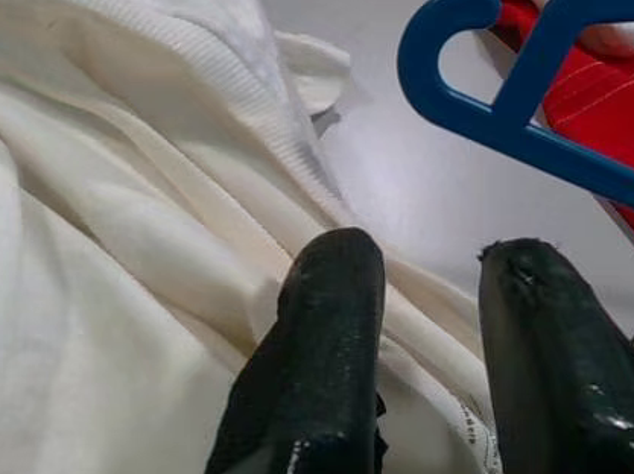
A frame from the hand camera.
Q1. Which is closer to where the photo was taken from, the surface at (338,415) or the surface at (114,96)?
A1. surface at (338,415)

Q2. Guess how far the surface at (139,167) is from the lens. I need it in cm.
A2. 14.0

Q3. What depth does the camera see the surface at (438,93) at, in cm?
A3. 11.6

